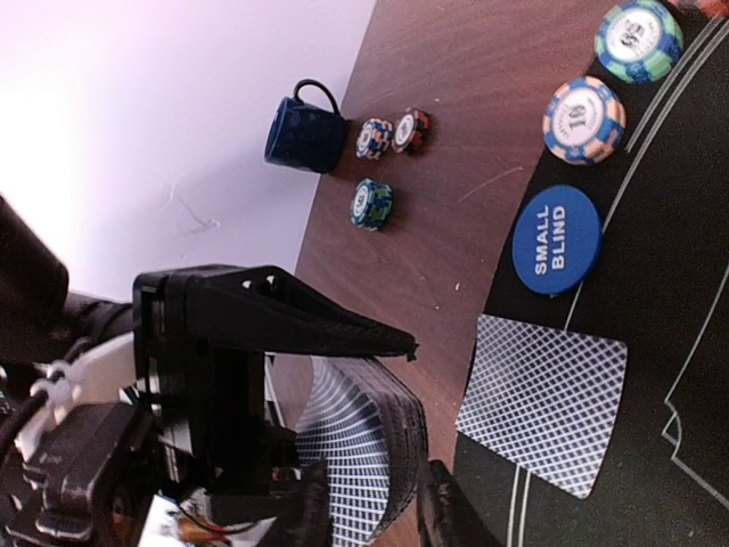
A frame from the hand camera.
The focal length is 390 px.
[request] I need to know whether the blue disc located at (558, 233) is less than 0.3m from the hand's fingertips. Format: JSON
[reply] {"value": true}
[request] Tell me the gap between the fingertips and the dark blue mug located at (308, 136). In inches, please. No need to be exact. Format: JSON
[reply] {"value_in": 17}
